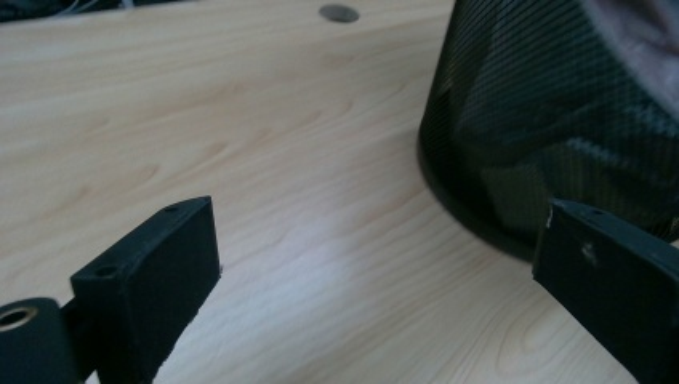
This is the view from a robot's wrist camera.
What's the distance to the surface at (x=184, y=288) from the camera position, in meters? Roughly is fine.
Around 0.08 m
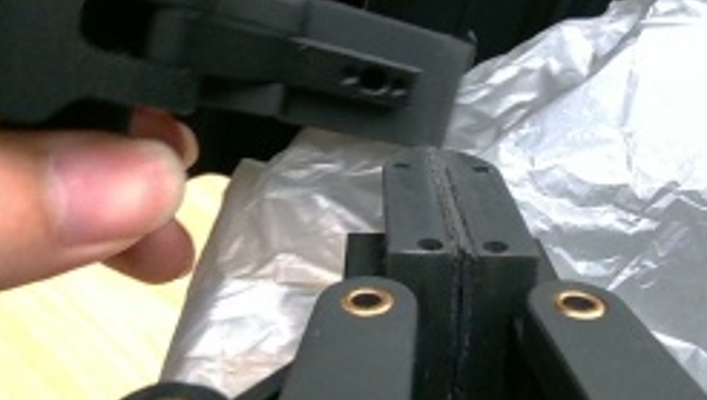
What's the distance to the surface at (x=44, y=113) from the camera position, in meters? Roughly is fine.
Around 0.06 m
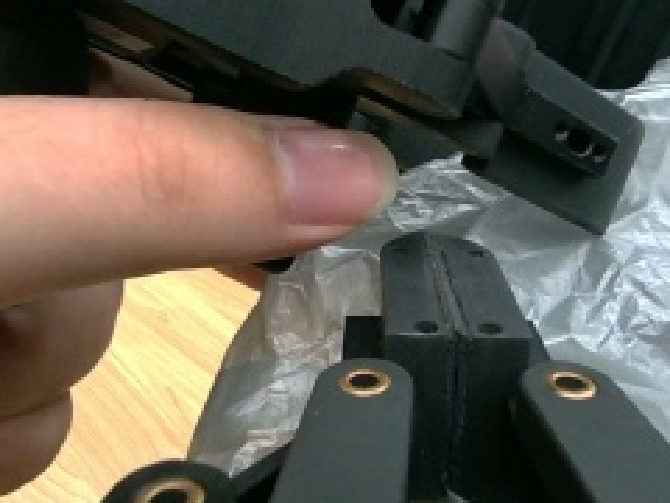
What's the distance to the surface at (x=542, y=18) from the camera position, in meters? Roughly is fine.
Around 1.47 m
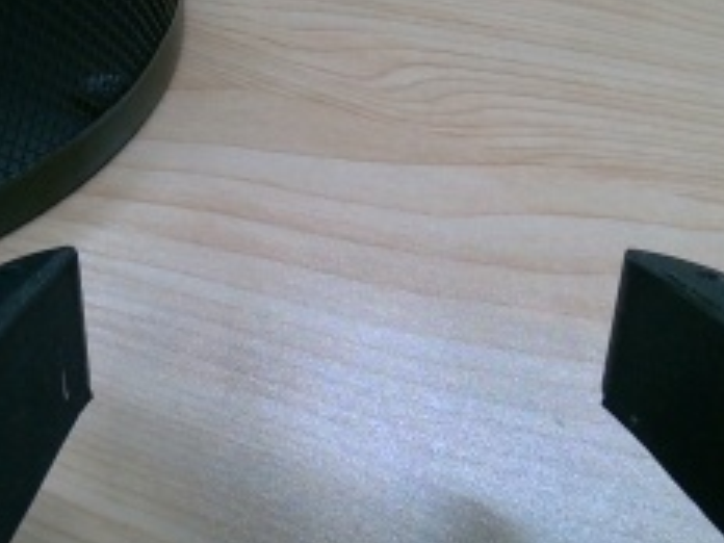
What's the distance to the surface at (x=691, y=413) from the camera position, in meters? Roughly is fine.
Around 0.08 m
